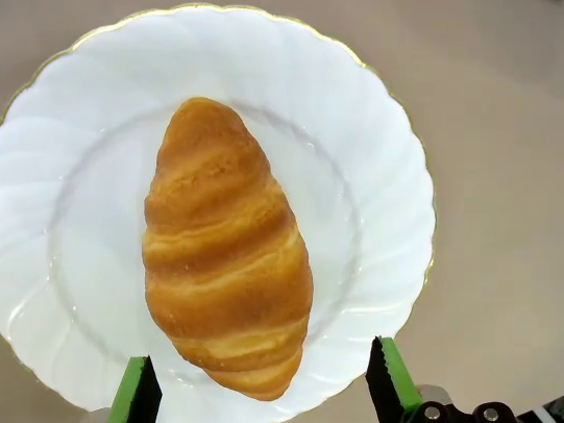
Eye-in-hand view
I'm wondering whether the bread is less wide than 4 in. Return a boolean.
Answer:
true
